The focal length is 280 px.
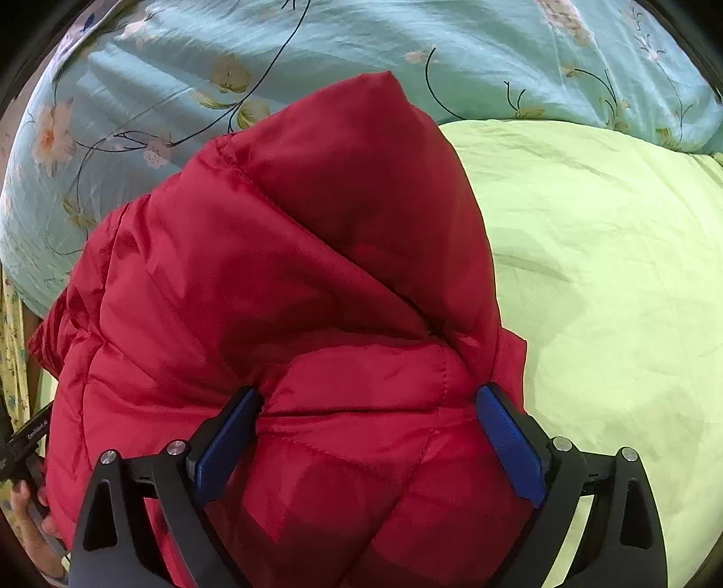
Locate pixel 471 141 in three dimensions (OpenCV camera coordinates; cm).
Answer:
(8.1, -13.0, 17.6)

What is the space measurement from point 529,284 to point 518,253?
2.0cm

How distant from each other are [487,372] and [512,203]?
0.391 feet

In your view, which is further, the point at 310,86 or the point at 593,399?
the point at 310,86

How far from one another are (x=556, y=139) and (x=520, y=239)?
124 mm

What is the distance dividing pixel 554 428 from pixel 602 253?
108mm

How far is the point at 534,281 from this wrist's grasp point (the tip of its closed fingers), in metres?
0.104

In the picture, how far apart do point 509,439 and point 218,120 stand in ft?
0.921

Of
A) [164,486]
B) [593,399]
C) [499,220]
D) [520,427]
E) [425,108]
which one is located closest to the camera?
[164,486]

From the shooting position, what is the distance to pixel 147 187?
201 millimetres

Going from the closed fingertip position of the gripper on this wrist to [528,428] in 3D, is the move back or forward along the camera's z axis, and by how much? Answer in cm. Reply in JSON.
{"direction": "back", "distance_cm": 5.7}

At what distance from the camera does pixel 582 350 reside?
0.350 ft

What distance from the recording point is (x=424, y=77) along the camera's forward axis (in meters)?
0.157

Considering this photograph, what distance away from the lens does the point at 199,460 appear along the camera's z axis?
61 mm

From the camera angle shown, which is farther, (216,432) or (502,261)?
(502,261)

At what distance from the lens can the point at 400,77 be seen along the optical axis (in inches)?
6.21

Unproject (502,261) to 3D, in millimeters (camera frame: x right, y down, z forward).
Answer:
(77, -27, 142)

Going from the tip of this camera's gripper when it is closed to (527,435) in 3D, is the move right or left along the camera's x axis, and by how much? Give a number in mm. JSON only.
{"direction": "right", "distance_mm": 48}

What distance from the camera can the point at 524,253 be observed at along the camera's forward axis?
13.9 cm

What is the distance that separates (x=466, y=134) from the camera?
17.9 centimetres

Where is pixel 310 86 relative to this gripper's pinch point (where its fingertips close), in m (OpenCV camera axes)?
(-0.045, -0.209, 0.031)

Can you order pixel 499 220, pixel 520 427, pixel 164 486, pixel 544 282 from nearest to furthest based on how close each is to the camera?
pixel 164 486
pixel 520 427
pixel 544 282
pixel 499 220

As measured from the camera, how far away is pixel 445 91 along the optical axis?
166mm

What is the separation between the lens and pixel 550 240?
13.6cm

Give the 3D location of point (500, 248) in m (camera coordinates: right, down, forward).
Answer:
(0.078, -0.036, 0.145)

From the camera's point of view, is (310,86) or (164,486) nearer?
(164,486)

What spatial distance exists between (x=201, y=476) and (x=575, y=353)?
0.160 metres
